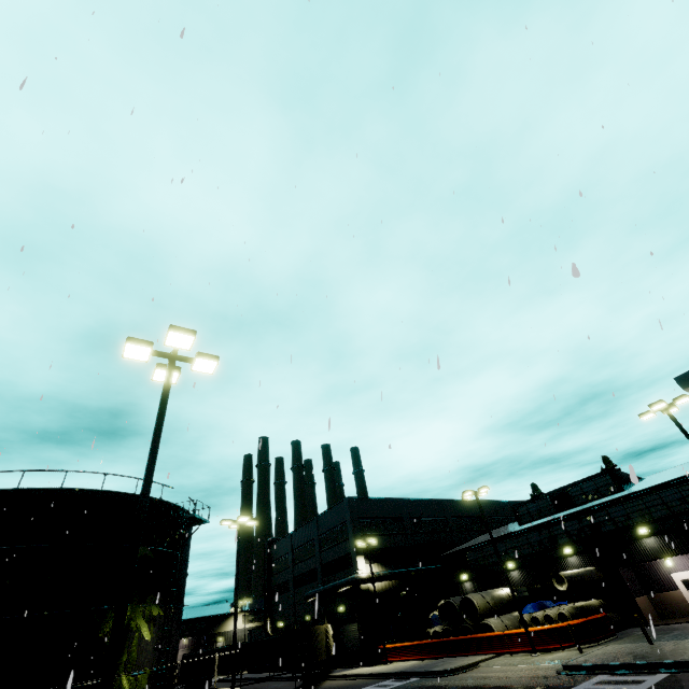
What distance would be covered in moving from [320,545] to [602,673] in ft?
113

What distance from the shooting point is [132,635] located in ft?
65.4

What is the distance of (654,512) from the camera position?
1008 inches

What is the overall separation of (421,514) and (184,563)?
100 feet

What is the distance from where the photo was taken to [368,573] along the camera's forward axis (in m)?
36.0

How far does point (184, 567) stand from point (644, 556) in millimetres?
34267

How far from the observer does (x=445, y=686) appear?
18.9 metres

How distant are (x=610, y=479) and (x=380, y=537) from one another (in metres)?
24.4

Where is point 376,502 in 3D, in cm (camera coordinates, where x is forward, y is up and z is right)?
(4338, -1986, 400)

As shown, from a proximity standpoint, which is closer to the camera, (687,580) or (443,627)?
(687,580)

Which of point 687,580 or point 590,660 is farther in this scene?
point 687,580

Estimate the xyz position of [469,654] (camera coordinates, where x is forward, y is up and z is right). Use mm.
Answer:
(25484, -22896, 9278)

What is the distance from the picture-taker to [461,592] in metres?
36.6

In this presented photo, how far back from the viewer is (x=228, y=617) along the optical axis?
217 feet

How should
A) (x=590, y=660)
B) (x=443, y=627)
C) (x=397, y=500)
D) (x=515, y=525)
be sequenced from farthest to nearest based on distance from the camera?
1. (x=397, y=500)
2. (x=515, y=525)
3. (x=443, y=627)
4. (x=590, y=660)

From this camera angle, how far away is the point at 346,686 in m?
25.1

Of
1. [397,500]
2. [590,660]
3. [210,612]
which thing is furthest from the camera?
[210,612]

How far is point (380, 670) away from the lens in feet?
89.9

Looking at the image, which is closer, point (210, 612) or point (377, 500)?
point (377, 500)

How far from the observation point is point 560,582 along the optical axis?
25.4m

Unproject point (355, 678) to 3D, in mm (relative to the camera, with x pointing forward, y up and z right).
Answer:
(27219, -26411, 893)

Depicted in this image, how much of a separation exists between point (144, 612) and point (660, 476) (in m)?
41.2

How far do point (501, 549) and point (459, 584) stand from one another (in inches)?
268
